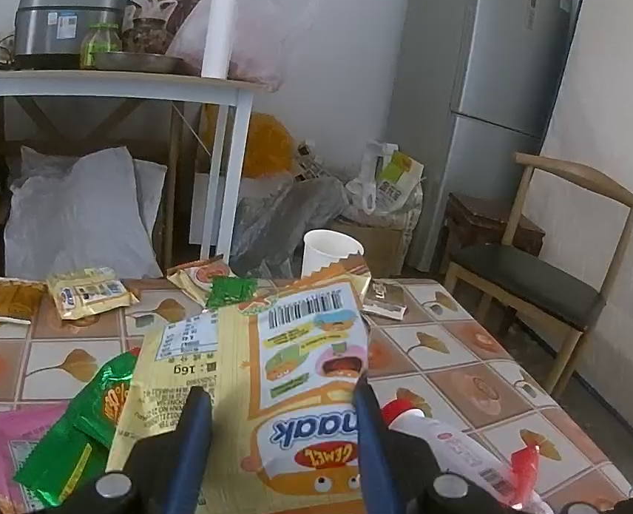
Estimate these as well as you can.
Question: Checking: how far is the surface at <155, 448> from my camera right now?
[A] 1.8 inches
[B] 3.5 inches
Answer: B

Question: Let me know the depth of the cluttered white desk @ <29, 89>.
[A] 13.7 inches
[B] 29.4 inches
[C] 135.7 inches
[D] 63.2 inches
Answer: B

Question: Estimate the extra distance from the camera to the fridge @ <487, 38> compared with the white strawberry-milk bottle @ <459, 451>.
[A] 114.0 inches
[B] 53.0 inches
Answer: B

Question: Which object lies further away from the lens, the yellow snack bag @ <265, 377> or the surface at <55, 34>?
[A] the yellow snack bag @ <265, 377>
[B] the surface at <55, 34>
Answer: B

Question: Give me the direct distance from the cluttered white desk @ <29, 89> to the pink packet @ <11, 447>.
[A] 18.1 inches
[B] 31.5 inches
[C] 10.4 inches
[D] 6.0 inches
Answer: B

